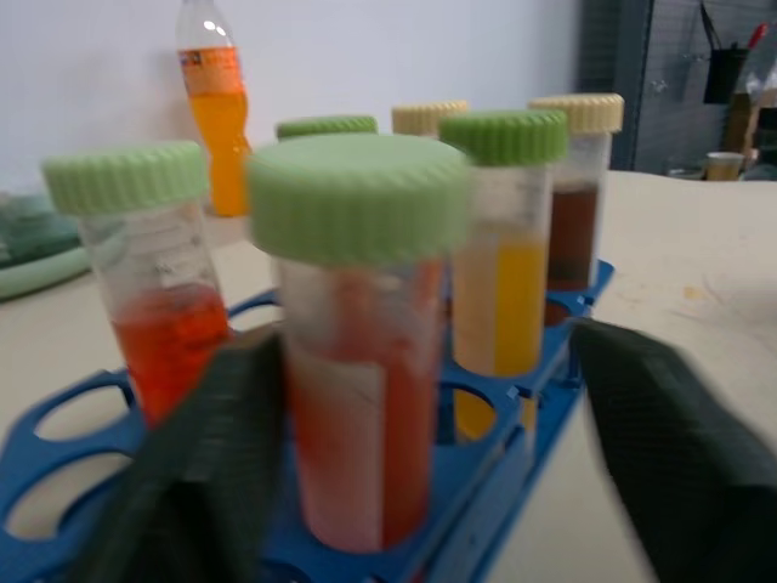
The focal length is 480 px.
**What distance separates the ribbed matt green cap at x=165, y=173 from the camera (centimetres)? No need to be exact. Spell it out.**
ten centimetres

